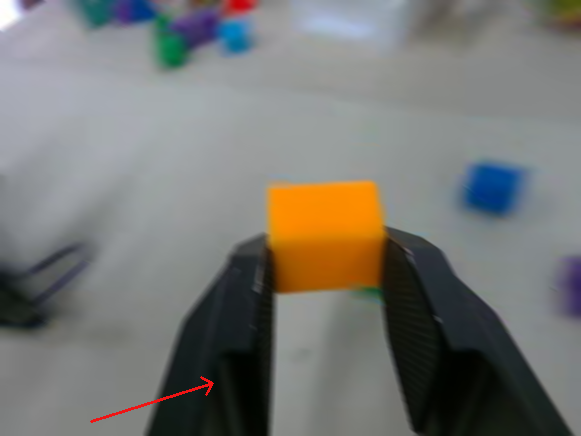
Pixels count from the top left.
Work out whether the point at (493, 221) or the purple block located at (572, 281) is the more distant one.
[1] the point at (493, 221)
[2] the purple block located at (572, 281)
[1]
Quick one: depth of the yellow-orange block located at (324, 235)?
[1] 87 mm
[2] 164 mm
[1]
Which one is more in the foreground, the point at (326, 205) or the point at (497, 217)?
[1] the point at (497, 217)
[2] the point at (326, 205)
[2]
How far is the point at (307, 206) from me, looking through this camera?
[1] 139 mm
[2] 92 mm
[2]
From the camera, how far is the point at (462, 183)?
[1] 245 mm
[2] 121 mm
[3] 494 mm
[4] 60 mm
[1]
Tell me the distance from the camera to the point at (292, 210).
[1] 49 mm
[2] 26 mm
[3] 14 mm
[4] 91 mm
[4]
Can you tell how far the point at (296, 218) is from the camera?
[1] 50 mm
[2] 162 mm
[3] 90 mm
[3]
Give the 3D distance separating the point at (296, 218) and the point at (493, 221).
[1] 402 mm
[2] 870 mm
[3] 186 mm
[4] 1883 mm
[3]
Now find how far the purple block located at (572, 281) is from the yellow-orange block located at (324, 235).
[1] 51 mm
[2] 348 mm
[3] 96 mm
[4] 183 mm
[4]
